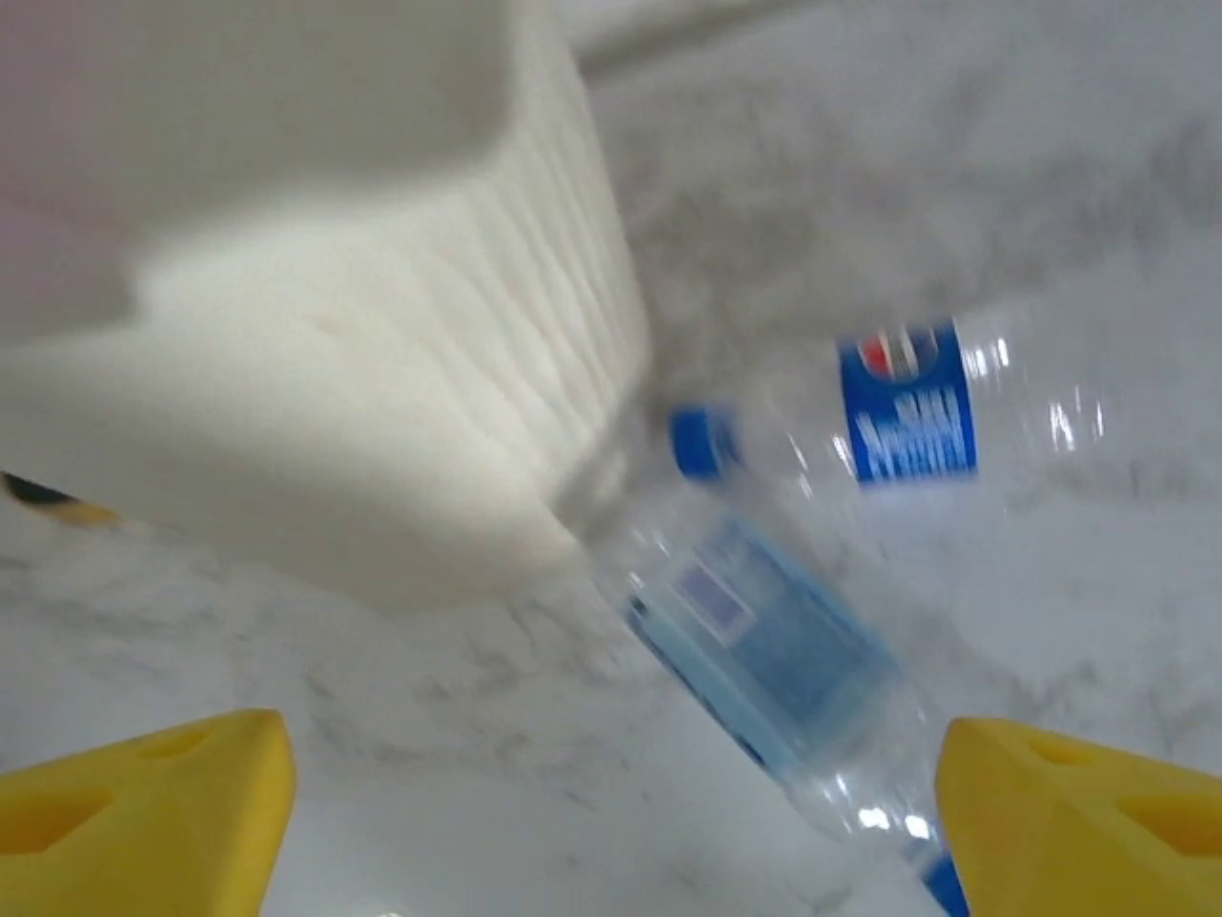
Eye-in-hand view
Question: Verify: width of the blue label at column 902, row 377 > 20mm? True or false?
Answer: true

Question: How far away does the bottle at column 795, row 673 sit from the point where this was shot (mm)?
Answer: roughly 233mm

